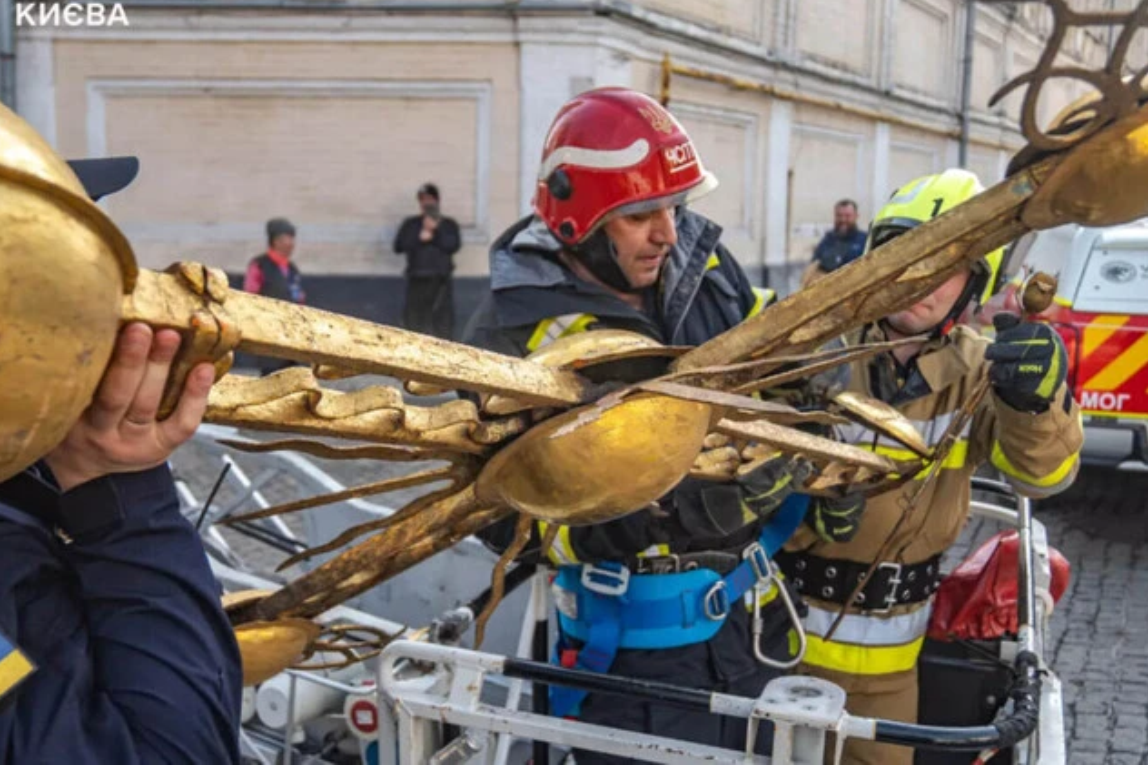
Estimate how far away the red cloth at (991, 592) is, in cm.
317.0
